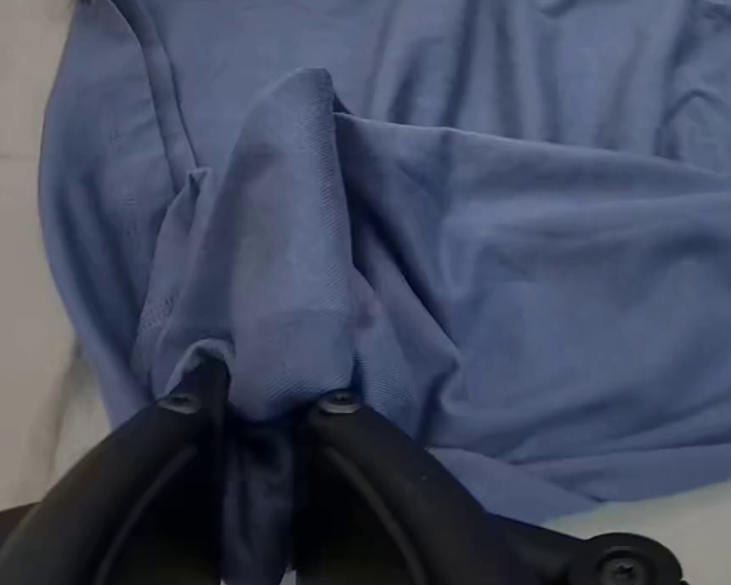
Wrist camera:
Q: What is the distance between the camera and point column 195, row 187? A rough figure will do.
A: I'd estimate 15 centimetres.
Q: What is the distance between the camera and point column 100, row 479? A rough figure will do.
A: I'd estimate 7 centimetres.
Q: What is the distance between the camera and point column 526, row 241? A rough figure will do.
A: I'd estimate 16 centimetres.
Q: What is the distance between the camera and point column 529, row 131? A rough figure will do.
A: I'd estimate 19 centimetres.
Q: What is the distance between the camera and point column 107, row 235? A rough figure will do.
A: I'd estimate 15 centimetres.
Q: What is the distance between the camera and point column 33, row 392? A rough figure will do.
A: I'd estimate 12 centimetres.
